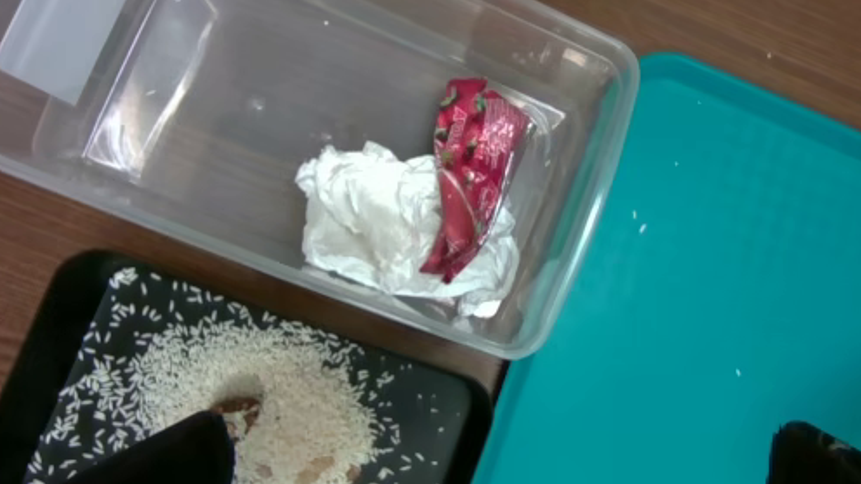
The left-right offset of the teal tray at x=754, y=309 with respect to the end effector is 18.7 cm right.
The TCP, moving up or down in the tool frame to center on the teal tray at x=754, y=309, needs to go 15.6 cm down.
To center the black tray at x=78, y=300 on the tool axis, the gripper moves 26.7 cm left and 11.4 cm down.
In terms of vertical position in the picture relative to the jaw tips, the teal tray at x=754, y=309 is further up.
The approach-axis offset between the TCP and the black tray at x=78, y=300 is 22.8 cm.
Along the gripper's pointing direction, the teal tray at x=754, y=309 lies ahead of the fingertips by 28.5 cm.
